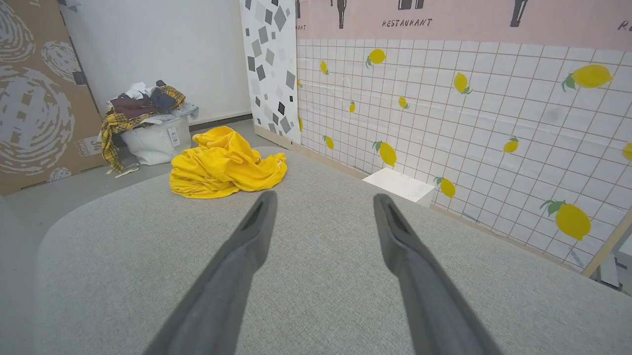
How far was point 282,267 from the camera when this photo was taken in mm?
292

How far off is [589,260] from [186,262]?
3.139 feet

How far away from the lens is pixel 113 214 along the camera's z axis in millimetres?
407

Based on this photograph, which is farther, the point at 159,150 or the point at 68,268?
the point at 159,150

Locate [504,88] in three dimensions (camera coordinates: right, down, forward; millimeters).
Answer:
(507, -236, 644)

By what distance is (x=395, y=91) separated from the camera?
0.877m

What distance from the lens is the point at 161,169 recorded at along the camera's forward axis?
4.384ft

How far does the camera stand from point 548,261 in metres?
0.320

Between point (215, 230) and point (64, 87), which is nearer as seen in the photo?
point (215, 230)

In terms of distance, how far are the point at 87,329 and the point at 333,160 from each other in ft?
3.543

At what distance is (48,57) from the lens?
1.034 metres

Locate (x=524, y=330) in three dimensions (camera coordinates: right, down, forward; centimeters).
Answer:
(20.1, 14.9, 22.6)

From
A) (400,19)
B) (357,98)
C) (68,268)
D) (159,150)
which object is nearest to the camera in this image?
(68,268)

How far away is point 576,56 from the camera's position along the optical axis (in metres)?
0.521

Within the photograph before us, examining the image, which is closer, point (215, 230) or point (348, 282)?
point (348, 282)

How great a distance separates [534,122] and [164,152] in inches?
63.70

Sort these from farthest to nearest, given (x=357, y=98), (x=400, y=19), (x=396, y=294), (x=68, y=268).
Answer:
(x=357, y=98), (x=400, y=19), (x=68, y=268), (x=396, y=294)

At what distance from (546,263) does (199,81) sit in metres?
2.054

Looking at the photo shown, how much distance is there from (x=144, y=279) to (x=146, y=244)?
65 millimetres

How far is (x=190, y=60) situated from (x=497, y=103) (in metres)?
1.834

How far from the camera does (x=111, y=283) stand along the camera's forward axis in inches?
11.36

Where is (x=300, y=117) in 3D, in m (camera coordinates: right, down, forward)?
(-0.086, -0.323, 1.328)

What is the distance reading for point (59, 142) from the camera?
3.951 feet
